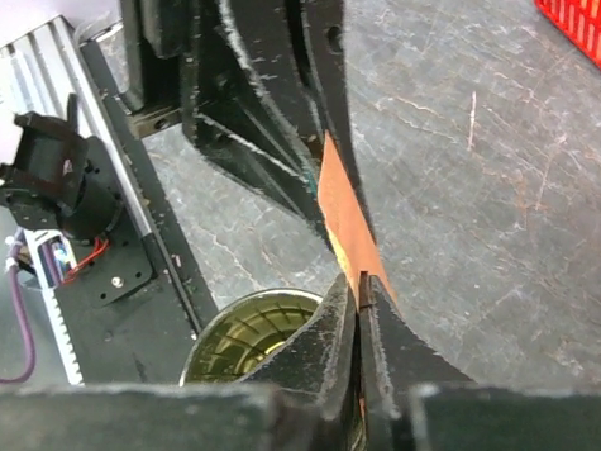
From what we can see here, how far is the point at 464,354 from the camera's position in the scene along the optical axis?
45.9 centimetres

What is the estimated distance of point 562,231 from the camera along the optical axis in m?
0.471

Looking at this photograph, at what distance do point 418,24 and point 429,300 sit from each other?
0.314m

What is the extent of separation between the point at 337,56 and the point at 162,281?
0.423 meters

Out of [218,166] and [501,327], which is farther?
[501,327]

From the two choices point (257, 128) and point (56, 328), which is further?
point (56, 328)

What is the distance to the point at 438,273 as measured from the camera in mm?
491

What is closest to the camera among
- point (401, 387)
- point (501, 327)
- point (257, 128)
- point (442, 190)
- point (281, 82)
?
point (401, 387)

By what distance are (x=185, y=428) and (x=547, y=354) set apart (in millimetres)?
469

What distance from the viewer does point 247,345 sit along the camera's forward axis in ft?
1.071

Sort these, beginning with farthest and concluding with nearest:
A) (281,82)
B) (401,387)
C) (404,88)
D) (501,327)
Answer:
(404,88)
(501,327)
(281,82)
(401,387)

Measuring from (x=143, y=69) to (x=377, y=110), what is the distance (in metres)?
0.403

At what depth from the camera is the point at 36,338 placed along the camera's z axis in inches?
22.84

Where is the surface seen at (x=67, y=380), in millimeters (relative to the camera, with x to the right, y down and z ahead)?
(-221, 149, 553)

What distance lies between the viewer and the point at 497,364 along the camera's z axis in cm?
44.8

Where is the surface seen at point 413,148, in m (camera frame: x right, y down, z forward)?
(0.115, -0.078, 0.543)

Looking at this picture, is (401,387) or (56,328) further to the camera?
(56,328)

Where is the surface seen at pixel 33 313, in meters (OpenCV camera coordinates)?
(-0.271, 0.090, 0.593)

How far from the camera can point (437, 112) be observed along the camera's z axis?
1.806 ft

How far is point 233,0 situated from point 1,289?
1.845ft

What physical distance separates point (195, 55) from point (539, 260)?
0.389 meters

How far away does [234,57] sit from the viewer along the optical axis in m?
0.189

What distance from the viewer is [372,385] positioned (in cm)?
7.5
